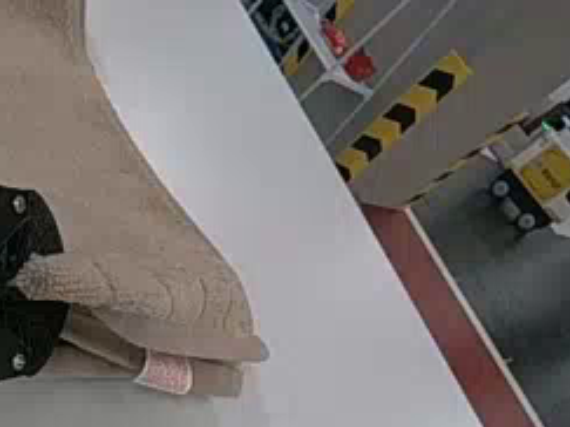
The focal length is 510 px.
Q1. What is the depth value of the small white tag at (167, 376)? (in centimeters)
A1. 25

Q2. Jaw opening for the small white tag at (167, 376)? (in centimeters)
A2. 2

